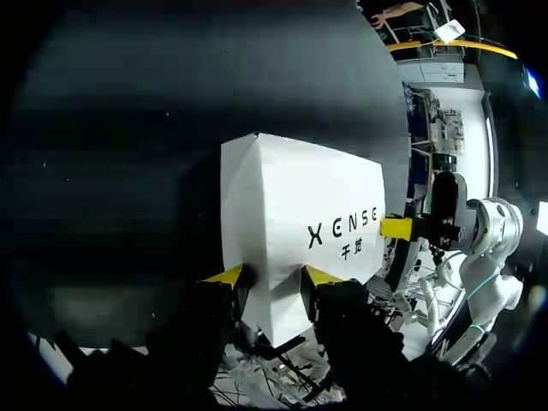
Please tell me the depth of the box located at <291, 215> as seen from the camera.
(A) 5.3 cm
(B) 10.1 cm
(B)
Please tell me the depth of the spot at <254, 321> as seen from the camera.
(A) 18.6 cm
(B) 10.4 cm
(B)
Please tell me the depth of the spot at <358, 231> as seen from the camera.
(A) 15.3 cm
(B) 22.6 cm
(A)
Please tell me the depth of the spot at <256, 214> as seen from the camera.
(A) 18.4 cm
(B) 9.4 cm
(B)
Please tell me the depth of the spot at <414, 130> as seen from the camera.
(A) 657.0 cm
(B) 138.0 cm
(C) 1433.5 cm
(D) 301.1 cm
(D)
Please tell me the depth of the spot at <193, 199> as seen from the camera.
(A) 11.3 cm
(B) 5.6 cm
(A)
